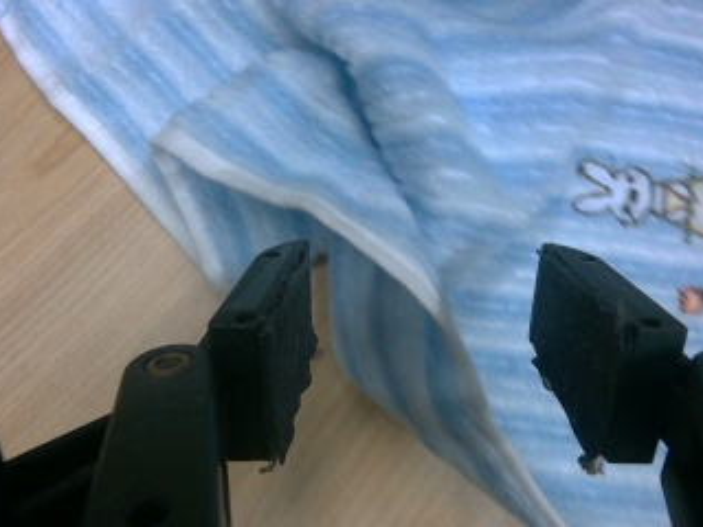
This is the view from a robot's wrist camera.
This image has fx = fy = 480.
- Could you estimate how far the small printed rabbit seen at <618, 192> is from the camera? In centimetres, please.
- 15.9 centimetres
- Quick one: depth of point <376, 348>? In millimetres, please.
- 135 millimetres
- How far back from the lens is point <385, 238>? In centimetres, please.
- 10.0 centimetres
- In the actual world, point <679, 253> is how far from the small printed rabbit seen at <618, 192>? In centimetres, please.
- 3.0 centimetres
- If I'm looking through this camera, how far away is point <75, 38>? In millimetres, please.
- 180 millimetres
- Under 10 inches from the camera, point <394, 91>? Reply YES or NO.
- YES
